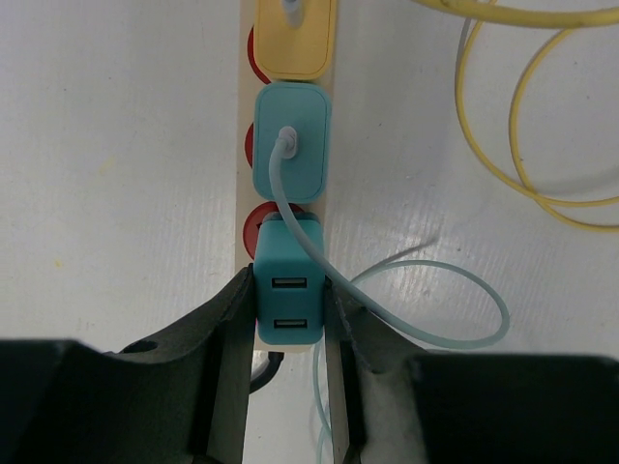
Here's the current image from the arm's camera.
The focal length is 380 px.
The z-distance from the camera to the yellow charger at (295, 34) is 12.8 centimetres.
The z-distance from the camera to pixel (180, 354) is 6.5 centimetres.
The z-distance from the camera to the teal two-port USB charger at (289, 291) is 14.0 centimetres.
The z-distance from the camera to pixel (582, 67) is 19.8 centimetres.
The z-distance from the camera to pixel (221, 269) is 23.2 centimetres.
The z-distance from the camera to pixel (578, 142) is 20.7 centimetres.
